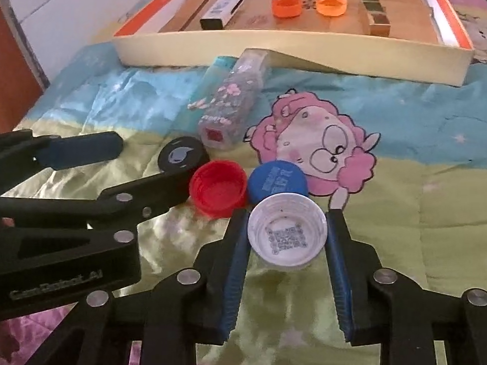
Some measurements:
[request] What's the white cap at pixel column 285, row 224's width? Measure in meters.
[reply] Looks like 0.029 m.
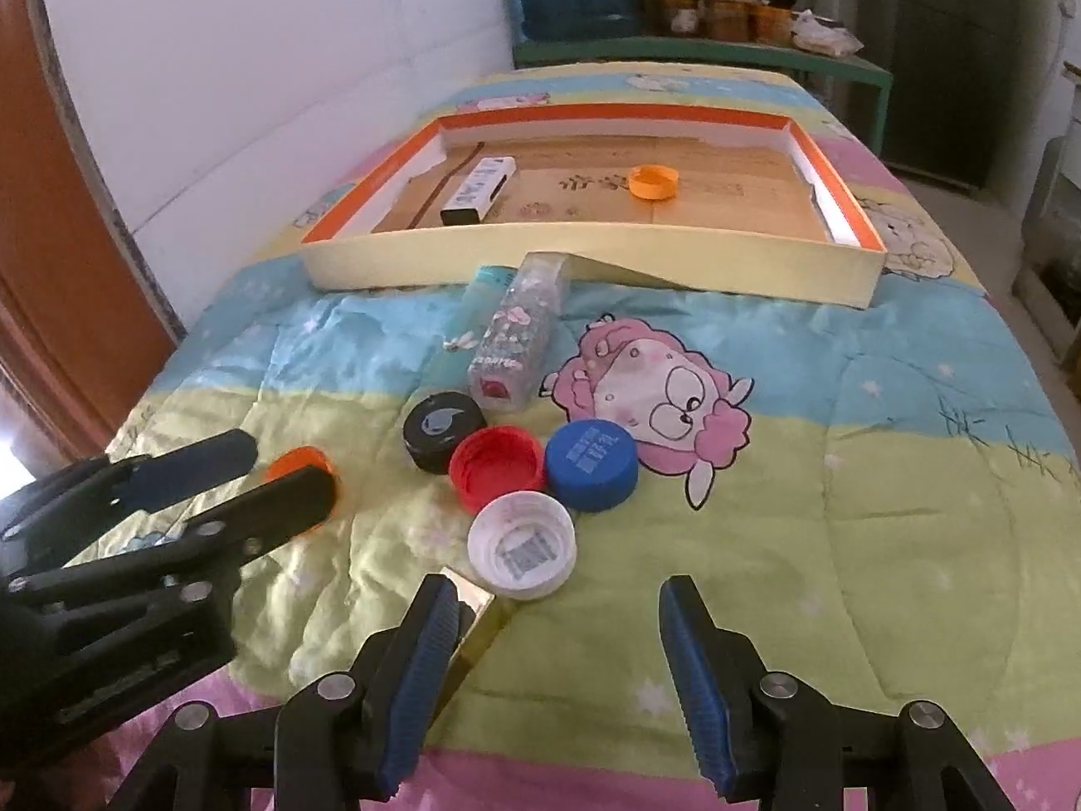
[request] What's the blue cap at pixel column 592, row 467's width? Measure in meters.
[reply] Looks like 0.028 m.
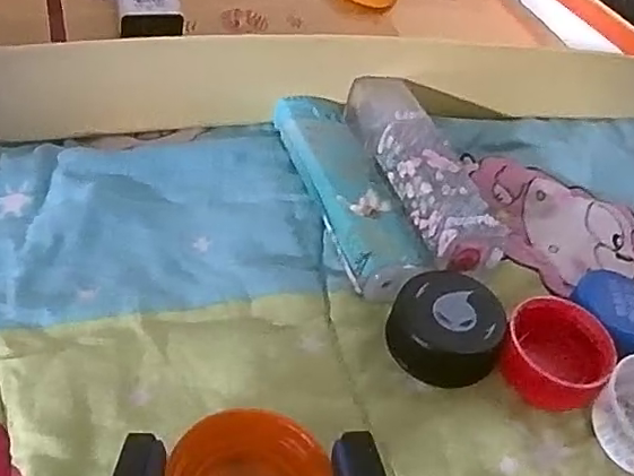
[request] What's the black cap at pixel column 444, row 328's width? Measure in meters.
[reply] Looks like 0.028 m.
